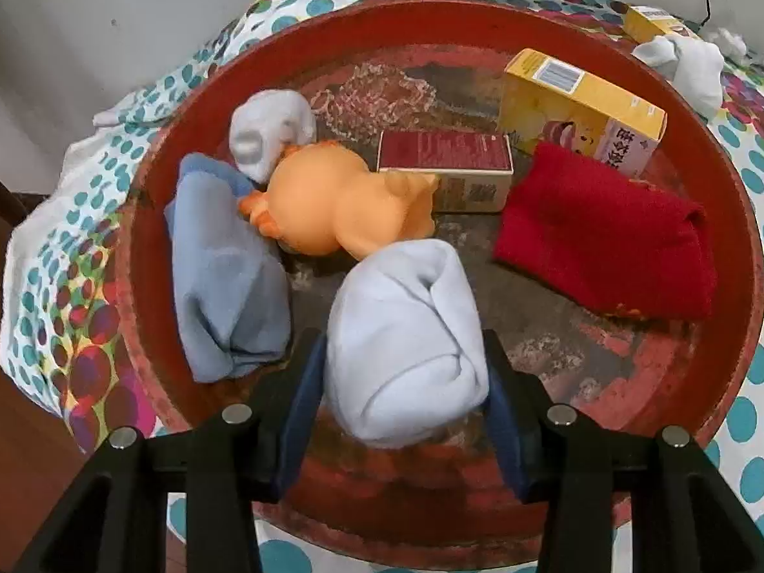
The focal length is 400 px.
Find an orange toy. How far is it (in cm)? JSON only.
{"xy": [323, 201], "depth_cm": 15.6}
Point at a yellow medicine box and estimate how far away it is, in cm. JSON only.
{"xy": [556, 102], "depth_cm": 18.0}
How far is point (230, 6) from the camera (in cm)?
43.1
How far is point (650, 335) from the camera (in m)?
0.155
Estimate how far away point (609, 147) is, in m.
0.177
